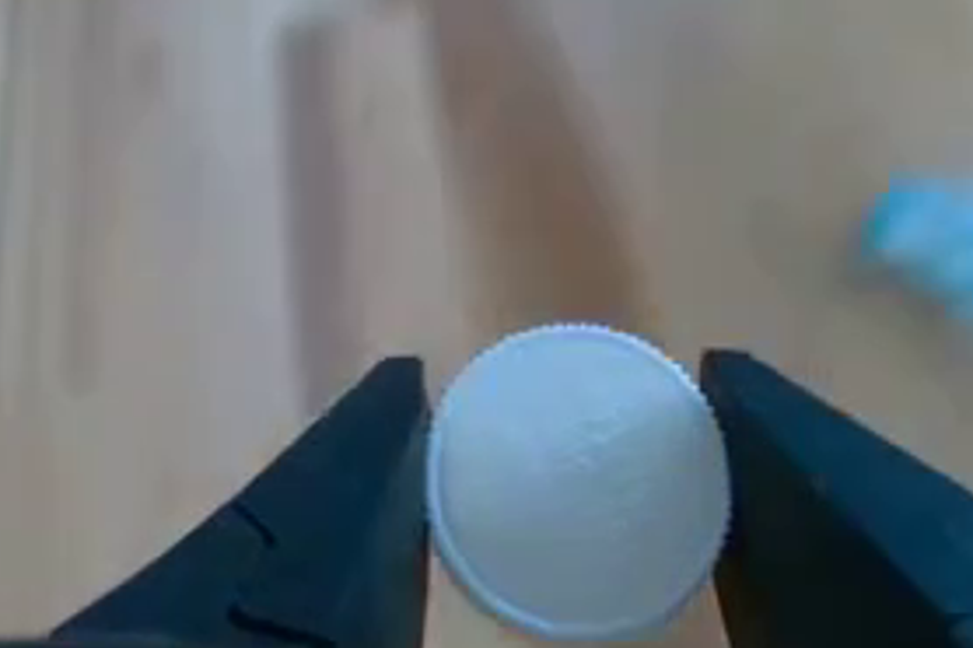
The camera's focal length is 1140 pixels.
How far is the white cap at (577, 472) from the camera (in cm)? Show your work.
Real size ≈ 2.6 cm
Opposite edges: (577, 324), (577, 639)
Size in pixels = 639 − 324 = 315 px
Distance from the camera = focal length × real size ÷ size in pixels = 1140 × 2.6 ÷ 315 = 9.4 cm
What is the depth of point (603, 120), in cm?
31.9
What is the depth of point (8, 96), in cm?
32.9
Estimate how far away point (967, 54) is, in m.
0.332
